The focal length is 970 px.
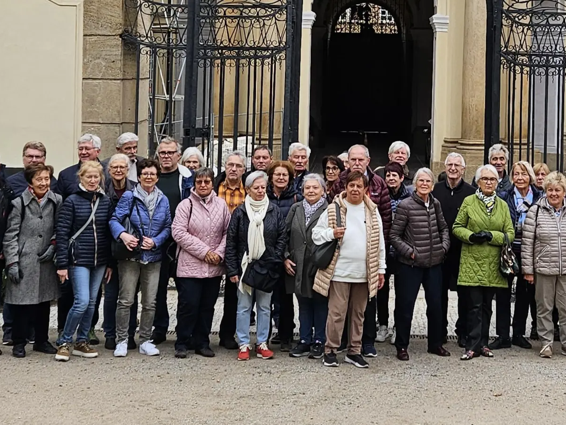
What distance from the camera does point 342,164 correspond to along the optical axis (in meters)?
7.63

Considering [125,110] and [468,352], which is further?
[125,110]

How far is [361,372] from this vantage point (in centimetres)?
677

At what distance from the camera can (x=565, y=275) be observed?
7.25 m

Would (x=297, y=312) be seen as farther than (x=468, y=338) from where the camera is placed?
Yes

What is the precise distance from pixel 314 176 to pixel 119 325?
1.82m

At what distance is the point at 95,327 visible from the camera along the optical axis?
8.06 metres

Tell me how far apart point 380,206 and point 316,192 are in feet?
1.76

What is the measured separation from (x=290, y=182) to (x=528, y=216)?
5.98 ft

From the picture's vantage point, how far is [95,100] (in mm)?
9612

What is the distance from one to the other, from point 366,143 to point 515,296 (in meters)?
16.3

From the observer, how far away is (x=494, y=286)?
285 inches

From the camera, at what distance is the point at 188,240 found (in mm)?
7039

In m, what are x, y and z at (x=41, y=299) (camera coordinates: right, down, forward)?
(-1.74, 0.62, 7.00)

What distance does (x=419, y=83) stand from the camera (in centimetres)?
2520

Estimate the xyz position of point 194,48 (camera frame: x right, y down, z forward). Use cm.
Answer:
(-86, -159, 942)

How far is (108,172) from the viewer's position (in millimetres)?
7548

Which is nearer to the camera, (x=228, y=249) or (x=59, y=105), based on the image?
(x=228, y=249)

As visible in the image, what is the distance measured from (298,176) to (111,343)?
1949mm

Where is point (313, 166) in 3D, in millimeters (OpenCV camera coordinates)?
(626, -932, 19584)

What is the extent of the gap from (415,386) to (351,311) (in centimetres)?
86
